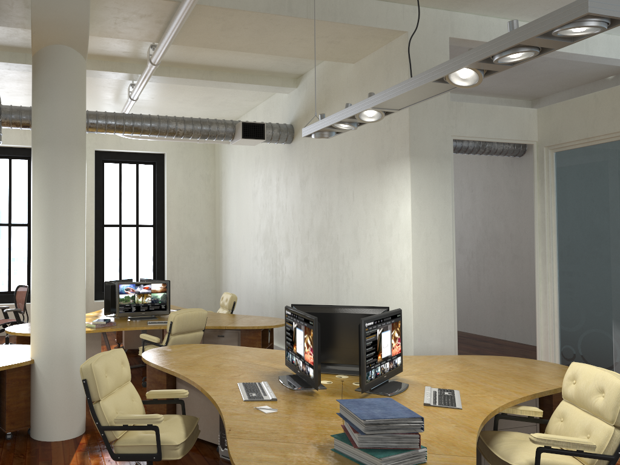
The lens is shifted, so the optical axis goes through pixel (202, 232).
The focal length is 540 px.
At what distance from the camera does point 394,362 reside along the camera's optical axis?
4.13 m

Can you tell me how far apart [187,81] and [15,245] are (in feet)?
38.2

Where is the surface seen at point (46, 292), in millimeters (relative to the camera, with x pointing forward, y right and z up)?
(5012, -1460, -557)

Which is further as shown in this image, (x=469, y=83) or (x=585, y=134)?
(x=585, y=134)

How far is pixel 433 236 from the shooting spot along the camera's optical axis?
5879mm

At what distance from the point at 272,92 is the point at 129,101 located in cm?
230

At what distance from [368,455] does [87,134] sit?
1022 centimetres

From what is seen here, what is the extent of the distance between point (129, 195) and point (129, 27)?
14.4 meters

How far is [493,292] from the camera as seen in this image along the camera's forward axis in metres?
10.6

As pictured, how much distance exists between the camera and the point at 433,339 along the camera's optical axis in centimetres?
584

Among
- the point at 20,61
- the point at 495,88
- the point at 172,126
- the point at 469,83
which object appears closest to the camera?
the point at 469,83

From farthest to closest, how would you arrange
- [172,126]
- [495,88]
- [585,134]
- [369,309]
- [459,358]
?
[495,88] > [172,126] > [585,134] > [459,358] > [369,309]

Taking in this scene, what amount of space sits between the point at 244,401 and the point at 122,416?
0.82 metres

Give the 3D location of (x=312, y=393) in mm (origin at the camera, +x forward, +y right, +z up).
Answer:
(3825, 783, -1149)

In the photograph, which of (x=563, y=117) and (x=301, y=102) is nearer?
(x=563, y=117)

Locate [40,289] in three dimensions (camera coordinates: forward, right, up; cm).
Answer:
(503, -152, -54)

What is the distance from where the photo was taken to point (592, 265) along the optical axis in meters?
5.78

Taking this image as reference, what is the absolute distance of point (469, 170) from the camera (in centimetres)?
1118

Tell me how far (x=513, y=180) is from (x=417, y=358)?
6729mm

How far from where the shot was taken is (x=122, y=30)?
580 cm

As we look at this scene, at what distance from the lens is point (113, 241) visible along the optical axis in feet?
64.4

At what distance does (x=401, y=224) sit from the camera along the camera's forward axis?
5.96 meters

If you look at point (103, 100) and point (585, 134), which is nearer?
point (585, 134)
